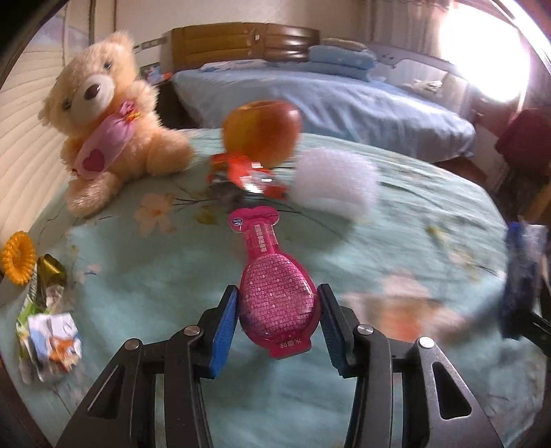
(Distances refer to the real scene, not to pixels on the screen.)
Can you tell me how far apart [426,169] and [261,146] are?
0.902 ft

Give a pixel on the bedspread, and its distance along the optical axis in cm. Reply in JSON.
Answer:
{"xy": [172, 293], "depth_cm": 13.7}

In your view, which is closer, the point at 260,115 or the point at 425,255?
the point at 425,255

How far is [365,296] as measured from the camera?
141 millimetres

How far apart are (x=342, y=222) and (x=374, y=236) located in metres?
0.033

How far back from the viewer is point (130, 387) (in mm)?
42

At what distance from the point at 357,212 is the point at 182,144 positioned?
0.682ft

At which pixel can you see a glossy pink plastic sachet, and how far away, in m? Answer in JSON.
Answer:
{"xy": [272, 293], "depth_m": 0.107}

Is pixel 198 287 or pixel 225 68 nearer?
pixel 198 287

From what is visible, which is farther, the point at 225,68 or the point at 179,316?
the point at 225,68

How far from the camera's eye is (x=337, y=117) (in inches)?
14.94

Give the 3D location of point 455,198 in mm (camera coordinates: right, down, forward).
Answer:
(266, -57, 233)

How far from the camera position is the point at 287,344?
9.5 centimetres

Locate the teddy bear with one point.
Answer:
(107, 114)

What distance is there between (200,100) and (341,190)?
749 mm

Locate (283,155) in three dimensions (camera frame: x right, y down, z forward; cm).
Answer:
(0.5, -9.0, 22.4)

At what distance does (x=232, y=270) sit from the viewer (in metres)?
0.153

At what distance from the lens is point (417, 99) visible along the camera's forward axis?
1.024 m

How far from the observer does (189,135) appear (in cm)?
31.9

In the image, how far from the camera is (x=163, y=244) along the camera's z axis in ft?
0.546
